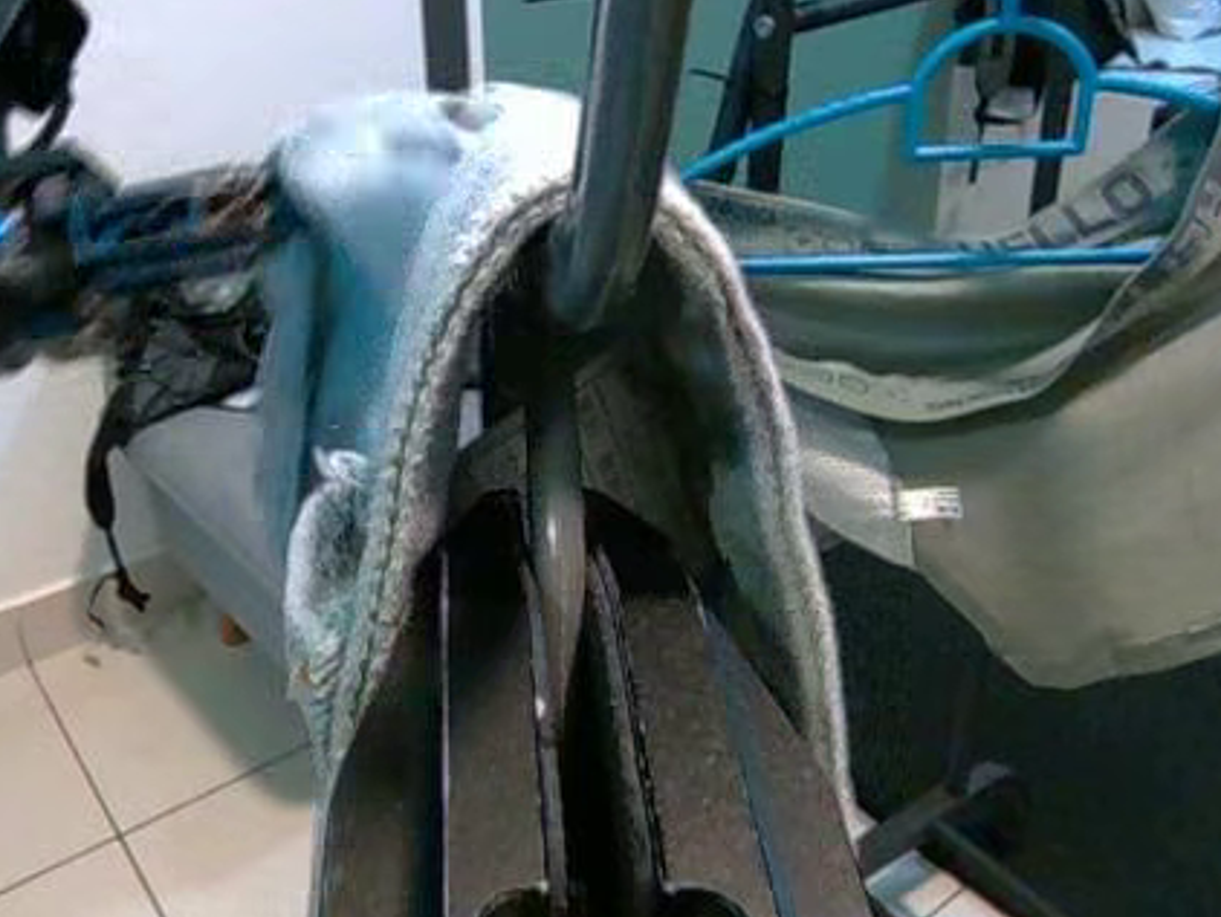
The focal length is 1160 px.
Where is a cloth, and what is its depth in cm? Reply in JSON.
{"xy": [1106, 452], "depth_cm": 52.5}
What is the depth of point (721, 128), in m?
0.660
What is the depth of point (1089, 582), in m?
0.540
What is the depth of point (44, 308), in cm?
33.3
